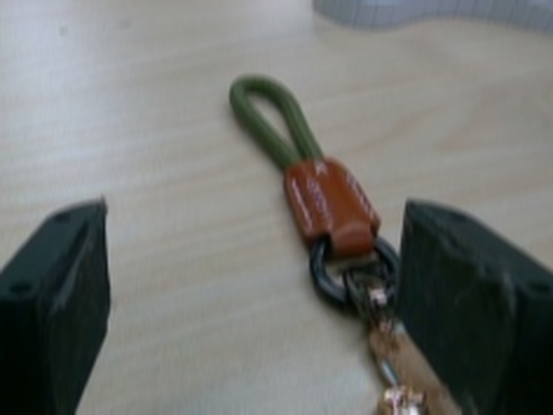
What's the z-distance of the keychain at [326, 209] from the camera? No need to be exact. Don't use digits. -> six inches
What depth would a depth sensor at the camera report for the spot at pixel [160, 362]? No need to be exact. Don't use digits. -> five inches
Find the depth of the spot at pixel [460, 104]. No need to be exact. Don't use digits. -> ten inches
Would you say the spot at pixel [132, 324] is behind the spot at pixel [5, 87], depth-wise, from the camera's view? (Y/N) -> N
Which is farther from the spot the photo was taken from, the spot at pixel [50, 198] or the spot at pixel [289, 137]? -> the spot at pixel [289, 137]
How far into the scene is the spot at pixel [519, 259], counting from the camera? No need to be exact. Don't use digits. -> three inches
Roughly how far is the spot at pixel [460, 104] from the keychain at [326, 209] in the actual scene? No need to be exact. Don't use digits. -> five inches
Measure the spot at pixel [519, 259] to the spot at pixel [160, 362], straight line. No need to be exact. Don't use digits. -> three inches
